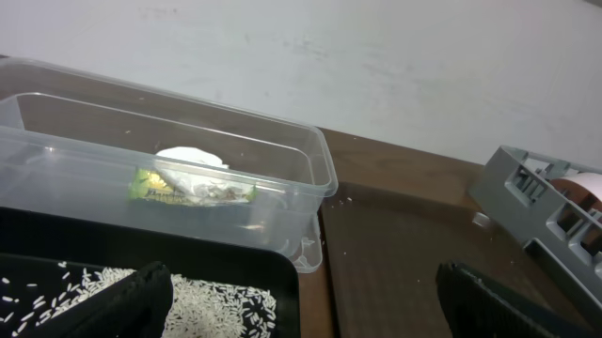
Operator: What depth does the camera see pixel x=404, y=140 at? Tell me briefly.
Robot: The range from the camera to pixel x=404, y=140 is 25.8 in.
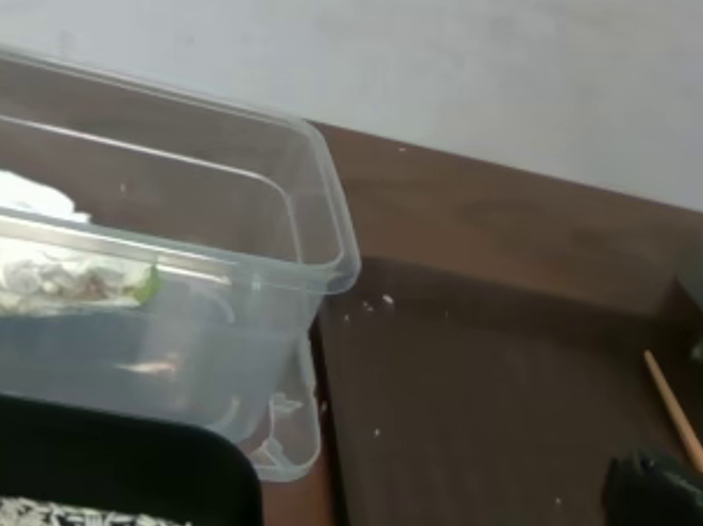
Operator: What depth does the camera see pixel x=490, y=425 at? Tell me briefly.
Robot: The range from the camera to pixel x=490, y=425 is 14.9 in.
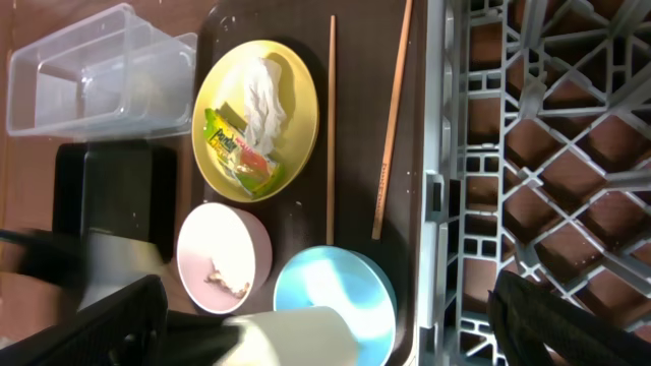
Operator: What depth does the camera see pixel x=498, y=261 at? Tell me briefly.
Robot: The range from the camera to pixel x=498, y=261 is 10.3 in.
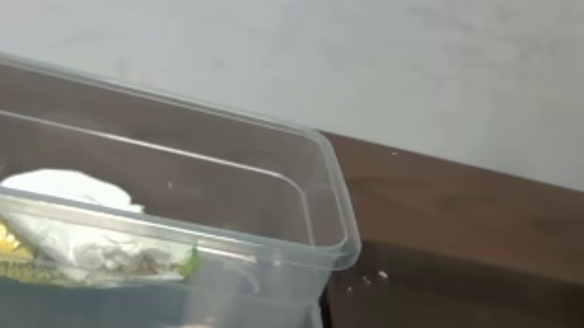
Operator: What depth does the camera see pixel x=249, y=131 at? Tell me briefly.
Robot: The range from the camera to pixel x=249, y=131 is 14.0 in.
